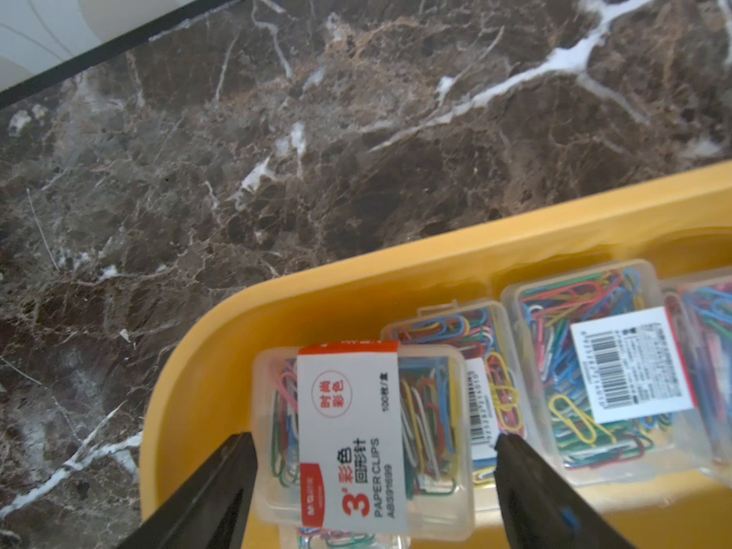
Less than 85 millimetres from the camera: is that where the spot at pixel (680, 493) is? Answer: no
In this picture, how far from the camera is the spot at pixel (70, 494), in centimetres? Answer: ~16.7 centimetres
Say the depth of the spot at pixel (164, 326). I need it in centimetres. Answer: ~16.5 centimetres
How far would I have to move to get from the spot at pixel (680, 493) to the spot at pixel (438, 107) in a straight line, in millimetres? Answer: ~183 millimetres
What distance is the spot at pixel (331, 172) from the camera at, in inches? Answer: ~6.1 inches
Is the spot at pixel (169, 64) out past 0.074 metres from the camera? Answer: yes
